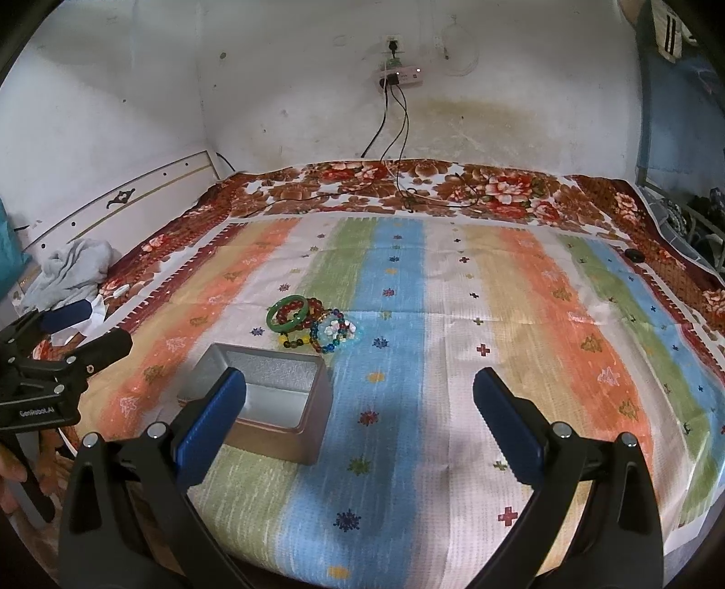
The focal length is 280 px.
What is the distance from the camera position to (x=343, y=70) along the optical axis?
879 mm

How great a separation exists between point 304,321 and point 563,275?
526 mm

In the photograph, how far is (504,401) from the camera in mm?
83

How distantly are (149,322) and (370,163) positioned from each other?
0.99 metres

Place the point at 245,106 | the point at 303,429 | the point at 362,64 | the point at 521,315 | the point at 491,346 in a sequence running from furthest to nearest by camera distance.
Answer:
the point at 245,106, the point at 362,64, the point at 521,315, the point at 491,346, the point at 303,429

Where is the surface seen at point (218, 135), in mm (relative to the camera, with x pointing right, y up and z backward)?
(-745, 819, -1133)

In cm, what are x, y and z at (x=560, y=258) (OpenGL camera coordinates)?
(46.9, 8.4, -53.8)

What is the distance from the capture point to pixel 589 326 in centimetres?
35.2

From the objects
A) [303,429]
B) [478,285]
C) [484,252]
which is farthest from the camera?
[484,252]

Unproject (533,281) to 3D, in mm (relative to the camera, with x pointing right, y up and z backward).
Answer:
(330, 26, -469)

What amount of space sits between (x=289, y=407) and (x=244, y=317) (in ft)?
0.67

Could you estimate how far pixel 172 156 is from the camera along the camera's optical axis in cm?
93.9

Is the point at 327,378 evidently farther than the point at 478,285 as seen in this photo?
No

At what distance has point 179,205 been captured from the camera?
0.99 meters

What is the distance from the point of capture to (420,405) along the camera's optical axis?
28.7cm

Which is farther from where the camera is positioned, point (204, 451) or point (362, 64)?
point (362, 64)

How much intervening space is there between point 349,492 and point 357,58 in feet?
4.27

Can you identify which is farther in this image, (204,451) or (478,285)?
(478,285)

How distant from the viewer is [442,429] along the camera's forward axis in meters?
0.26

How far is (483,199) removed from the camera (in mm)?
844

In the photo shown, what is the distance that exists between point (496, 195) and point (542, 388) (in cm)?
76.0

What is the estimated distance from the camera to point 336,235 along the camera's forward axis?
68.2 cm

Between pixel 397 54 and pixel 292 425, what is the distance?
4.013 feet
